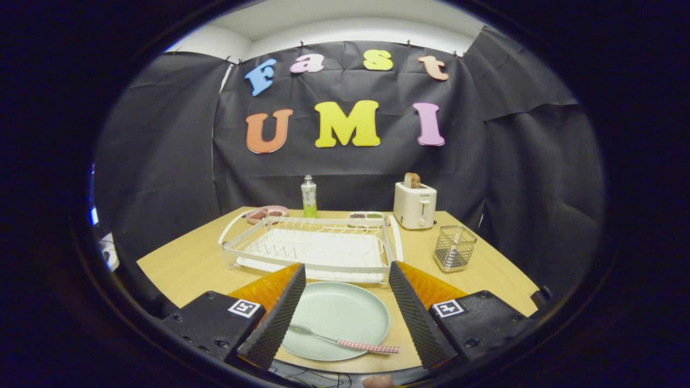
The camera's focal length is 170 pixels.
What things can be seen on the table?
Dish rack, toaster, bottle, plate, fork, mesh holder
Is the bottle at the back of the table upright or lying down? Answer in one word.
Upright
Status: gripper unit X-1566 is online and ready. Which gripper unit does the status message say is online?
The status message says gripper unit X-1566 is online.
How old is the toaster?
The photo can't show how old the toaster is.
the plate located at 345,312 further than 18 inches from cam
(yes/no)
no
